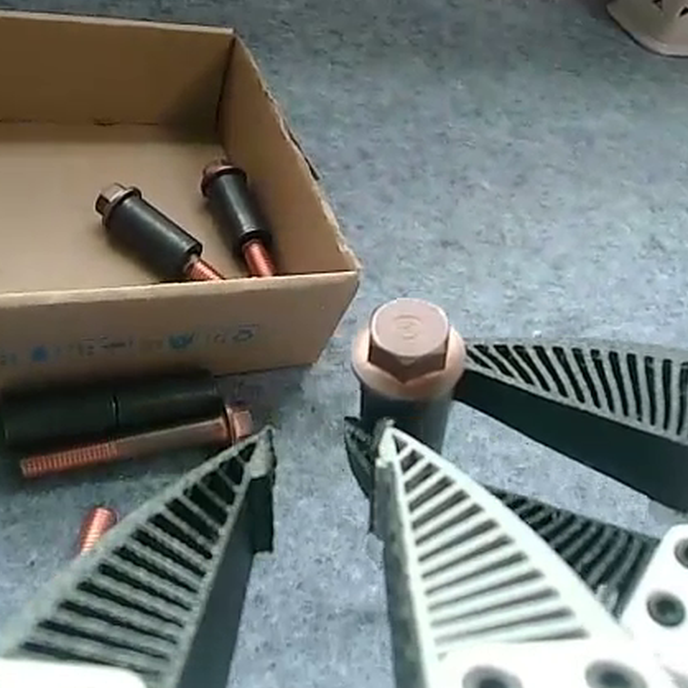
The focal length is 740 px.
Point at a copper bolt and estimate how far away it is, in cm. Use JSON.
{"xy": [216, 432], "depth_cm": 25.1}
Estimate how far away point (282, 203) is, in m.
0.306
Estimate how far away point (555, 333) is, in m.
0.344
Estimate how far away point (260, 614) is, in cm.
22.8
